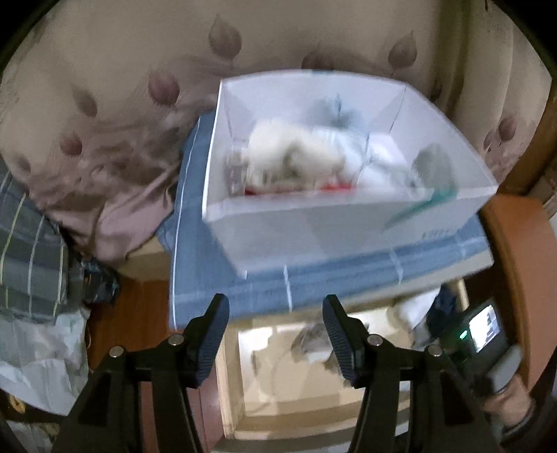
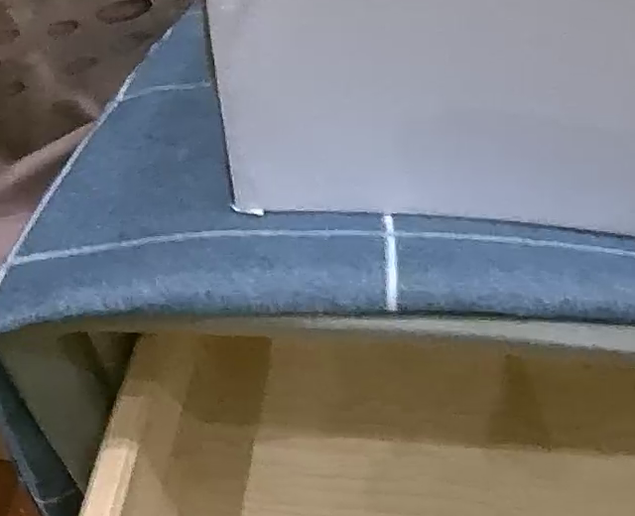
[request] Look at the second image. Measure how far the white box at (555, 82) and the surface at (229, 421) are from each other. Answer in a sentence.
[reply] It comes to 8.8 inches.
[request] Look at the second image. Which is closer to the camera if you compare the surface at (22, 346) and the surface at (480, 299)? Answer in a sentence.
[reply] That would be the surface at (480, 299).
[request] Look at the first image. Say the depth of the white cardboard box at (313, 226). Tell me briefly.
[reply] About 6.0 inches.
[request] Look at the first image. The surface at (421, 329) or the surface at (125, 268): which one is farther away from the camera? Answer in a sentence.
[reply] My answer is the surface at (125, 268).
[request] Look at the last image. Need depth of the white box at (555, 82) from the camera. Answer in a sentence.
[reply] Its depth is about 6.4 inches.
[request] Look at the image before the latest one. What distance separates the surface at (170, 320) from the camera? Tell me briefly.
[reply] Roughly 8.0 inches.
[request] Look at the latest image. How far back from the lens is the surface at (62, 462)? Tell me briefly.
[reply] Around 9.3 inches.
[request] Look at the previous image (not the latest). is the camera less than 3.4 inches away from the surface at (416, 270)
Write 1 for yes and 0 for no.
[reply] 0
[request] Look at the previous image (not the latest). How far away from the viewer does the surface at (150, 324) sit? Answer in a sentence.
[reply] It's about 24.4 inches away.
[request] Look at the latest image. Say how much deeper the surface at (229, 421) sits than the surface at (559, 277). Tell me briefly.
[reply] Approximately 5.2 inches.
